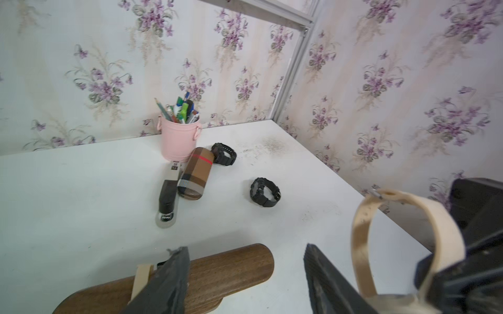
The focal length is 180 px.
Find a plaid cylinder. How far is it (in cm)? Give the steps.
Position in the image: (196, 174)
Endpoints: (184, 170), (208, 177)
Span in the image = √((208 − 184)² + (177 − 170)²) = 25 px
Actual span ≈ 5.7 cm
Distance = focal length × actual span / span in the image = 180 × 5.7 / 25 = 41.0 cm
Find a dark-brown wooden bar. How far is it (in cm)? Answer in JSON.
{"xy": [231, 267], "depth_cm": 24.7}
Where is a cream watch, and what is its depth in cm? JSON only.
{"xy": [363, 239], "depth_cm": 13.2}
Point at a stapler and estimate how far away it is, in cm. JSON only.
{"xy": [167, 198], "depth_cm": 32.4}
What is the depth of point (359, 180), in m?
0.679
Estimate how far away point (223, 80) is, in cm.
63.0
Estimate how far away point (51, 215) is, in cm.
30.7
